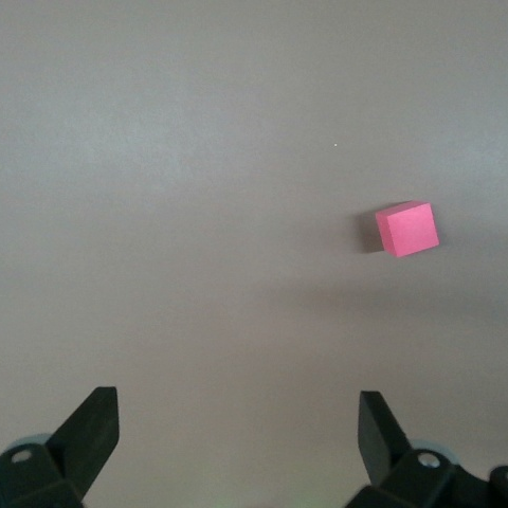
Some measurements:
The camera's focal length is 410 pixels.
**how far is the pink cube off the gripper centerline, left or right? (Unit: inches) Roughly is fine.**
Right: 8in

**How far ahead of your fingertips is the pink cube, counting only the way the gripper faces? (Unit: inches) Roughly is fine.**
15in

